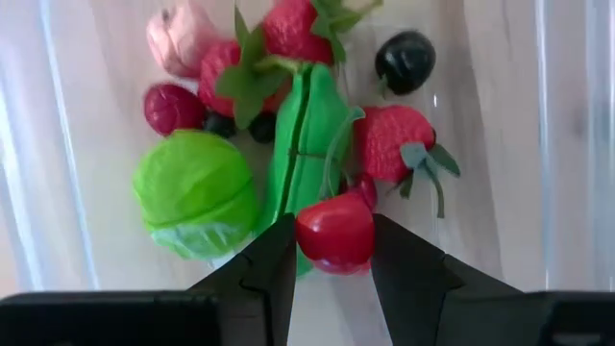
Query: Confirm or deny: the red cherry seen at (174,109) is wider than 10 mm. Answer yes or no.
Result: Yes
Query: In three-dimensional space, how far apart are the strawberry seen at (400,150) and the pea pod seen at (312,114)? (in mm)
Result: Approx. 37 mm
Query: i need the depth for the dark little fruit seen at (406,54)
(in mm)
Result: Approx. 123 mm
